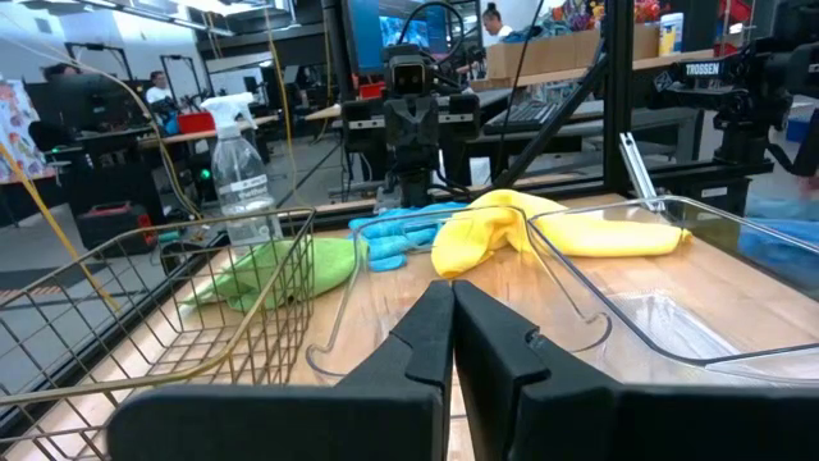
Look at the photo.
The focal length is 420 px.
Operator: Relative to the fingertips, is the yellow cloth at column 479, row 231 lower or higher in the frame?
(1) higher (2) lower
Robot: (1) higher
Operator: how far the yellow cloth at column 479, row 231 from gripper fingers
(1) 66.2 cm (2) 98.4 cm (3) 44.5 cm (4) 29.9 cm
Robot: (3) 44.5 cm
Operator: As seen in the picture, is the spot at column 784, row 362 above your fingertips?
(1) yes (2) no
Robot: (2) no
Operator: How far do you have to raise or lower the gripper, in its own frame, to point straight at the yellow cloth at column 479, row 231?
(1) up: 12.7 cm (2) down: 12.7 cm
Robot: (2) down: 12.7 cm
